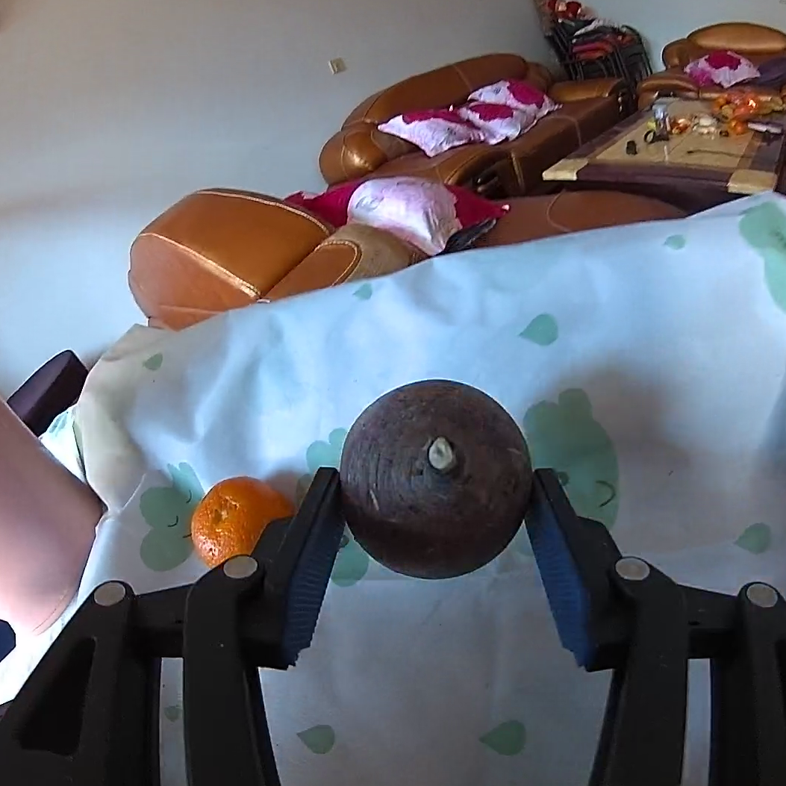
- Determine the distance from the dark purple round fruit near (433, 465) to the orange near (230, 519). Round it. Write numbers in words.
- eleven centimetres
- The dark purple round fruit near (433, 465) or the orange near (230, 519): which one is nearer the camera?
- the dark purple round fruit
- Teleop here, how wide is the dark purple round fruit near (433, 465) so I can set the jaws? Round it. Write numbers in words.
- five centimetres
